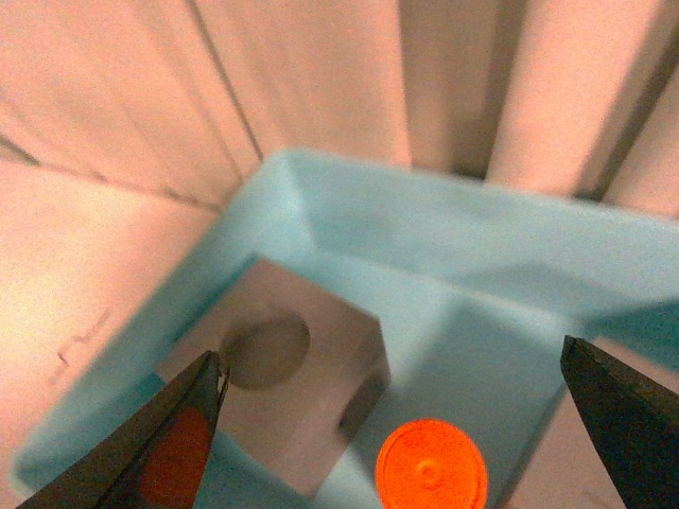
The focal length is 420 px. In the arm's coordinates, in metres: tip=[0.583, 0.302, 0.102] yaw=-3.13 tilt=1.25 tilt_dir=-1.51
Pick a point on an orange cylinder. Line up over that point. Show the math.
Orange cylinder: pixel (433, 468)
Spot straight below the gripper: (392, 471)
Offset right in the picture ≈ 0.017 m
Offset up in the picture ≈ 0.001 m
Picture right, in the arm's axes = (cos(yaw), sin(yaw)) = (cos(-3.13), sin(-3.13)) = (-1.000, -0.012)
Picture up, in the arm's axes = (-sin(yaw), cos(yaw)) = (0.012, -1.000)
Move = offset right · picture right + offset up · picture up = 0.017 · (-1.000, -0.012) + 0.001 · (0.012, -1.000) = (-0.017, -0.001) m
New position = tip + move = (0.583, 0.302) + (-0.017, -0.001) = (0.566, 0.301) m
Length of the move = √((-0.017)² + (-0.001)²) = 0.017 m
Lined up already (within 0.02 m)? 0.017 < 0.02, so yes
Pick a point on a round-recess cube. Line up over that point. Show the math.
Round-recess cube: pixel (274, 371)
Spot straight below the gripper: (392, 471)
Offset right in the picture ≈ -0.056 m
Offset up in the picture ≈ 0.049 m
Picture right, in the arm's axes = (cos(yaw), sin(yaw)) = (cos(-3.13), sin(-3.13)) = (-1.000, -0.012)
Picture up, in the arm's axes = (-sin(yaw), cos(yaw)) = (0.012, -1.000)
Move = offset right · picture right + offset up · picture up = -0.056 · (-1.000, -0.012) + 0.049 · (0.012, -1.000) = (0.057, -0.048) m
New position = tip + move = (0.583, 0.302) + (0.057, -0.048) = (0.640, 0.254) m
Length of the move = √(0.057² + (-0.048)²) = 0.075 m
Lined up already (within 0.02 m)? 0.075 ≥ 0.02, so no
